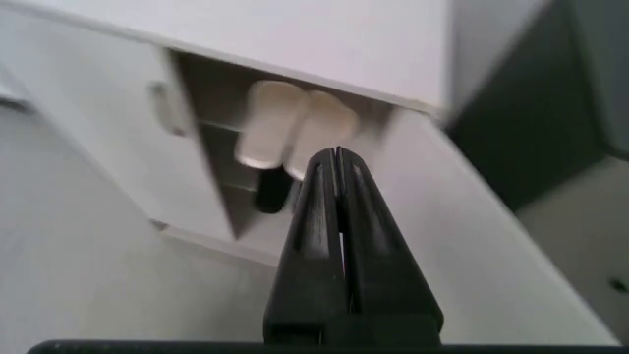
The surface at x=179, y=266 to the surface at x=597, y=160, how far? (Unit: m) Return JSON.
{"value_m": 1.036}

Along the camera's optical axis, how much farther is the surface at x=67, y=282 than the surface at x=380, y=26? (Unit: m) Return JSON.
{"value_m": 0.581}

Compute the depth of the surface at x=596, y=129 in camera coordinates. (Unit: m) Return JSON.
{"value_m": 0.361}

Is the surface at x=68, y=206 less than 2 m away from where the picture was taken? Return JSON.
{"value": true}

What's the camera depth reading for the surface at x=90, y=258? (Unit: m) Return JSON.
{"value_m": 1.023}

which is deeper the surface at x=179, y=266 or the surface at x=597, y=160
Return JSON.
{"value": "surface at x=179, y=266"}

